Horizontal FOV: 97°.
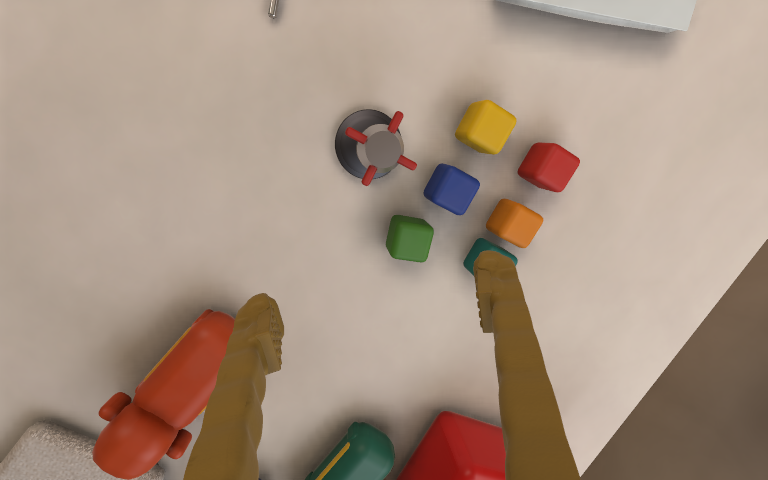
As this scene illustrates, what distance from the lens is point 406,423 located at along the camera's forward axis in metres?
0.545

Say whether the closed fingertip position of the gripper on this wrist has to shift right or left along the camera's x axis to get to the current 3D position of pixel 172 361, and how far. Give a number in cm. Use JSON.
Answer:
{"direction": "left", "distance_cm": 23.8}

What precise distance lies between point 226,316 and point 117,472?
19.2 cm

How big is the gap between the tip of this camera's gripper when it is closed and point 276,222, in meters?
0.281

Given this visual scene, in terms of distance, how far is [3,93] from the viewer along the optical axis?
0.335 meters

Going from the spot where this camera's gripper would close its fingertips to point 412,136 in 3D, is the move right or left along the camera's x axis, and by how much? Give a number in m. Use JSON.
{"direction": "right", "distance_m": 0.038}

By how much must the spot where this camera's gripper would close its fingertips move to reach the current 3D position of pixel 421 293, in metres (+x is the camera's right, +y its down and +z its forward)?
(0.056, 0.048, 0.307)

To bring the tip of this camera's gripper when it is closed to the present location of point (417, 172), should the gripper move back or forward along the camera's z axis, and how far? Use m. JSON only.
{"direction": "forward", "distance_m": 0.255}

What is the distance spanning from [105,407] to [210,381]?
116mm

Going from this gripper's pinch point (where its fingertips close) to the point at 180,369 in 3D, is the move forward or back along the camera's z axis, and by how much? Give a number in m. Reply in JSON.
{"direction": "forward", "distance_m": 0.215}

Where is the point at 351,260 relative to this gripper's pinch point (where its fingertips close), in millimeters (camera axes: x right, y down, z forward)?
(-39, 0, 276)

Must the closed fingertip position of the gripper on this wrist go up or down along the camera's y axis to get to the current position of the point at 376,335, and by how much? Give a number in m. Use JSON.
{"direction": "down", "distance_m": 0.110}

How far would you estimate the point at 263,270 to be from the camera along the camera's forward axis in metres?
0.432

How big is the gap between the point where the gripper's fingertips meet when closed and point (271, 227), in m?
0.284

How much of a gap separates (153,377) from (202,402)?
0.062m

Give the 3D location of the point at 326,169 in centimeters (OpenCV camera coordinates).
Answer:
(-6.9, -8.5, 40.7)

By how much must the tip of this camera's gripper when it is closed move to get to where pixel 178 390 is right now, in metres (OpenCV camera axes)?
(-0.233, 0.146, 0.220)

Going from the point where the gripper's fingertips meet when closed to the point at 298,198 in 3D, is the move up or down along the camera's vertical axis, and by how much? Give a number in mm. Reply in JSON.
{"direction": "up", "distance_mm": 78}

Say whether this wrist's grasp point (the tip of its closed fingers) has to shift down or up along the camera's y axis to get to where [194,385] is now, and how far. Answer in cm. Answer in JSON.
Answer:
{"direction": "down", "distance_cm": 14.1}

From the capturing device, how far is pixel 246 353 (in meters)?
0.121
